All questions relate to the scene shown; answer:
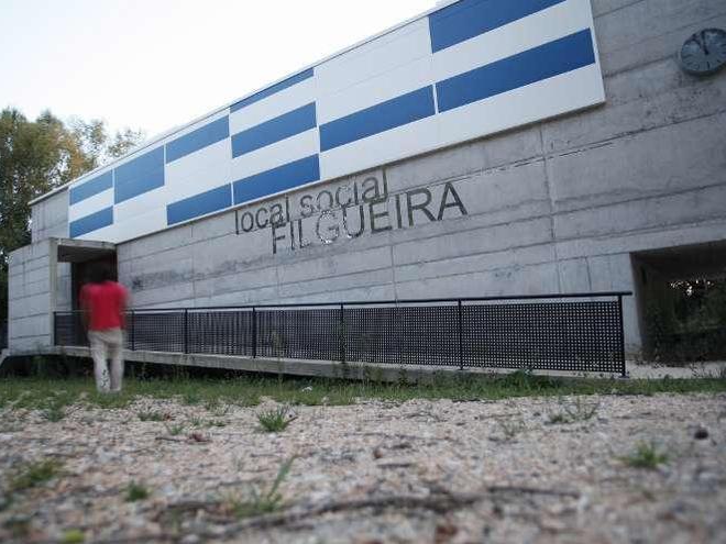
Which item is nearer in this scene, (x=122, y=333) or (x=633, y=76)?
(x=122, y=333)

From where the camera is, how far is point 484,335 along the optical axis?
7896 mm

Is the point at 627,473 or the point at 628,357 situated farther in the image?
the point at 628,357

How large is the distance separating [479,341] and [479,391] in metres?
1.76

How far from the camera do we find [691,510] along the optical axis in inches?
76.6

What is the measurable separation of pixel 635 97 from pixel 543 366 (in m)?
6.06

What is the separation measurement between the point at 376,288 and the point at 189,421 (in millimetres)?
8048

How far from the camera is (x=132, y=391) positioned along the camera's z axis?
705 cm

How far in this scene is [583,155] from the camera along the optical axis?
10.2m

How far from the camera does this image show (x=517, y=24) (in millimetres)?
10968

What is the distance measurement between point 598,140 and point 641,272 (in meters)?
2.96

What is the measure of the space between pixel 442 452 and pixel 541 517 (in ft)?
3.83

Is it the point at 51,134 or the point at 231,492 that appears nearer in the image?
the point at 231,492

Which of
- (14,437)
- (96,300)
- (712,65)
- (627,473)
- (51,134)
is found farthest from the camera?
(51,134)

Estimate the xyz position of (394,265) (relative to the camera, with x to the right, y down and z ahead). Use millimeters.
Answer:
(751, -160, 12101)

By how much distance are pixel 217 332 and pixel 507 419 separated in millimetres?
7845

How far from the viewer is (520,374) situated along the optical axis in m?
7.11

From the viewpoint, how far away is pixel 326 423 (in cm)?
439

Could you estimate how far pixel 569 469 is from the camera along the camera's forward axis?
262 centimetres

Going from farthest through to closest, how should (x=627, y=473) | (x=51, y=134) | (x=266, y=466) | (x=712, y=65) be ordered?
(x=51, y=134)
(x=712, y=65)
(x=266, y=466)
(x=627, y=473)

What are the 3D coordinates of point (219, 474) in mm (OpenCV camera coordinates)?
(-851, 1196, 2855)

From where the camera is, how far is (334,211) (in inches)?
516

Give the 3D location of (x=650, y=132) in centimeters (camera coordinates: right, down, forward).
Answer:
(551, -268, 971)
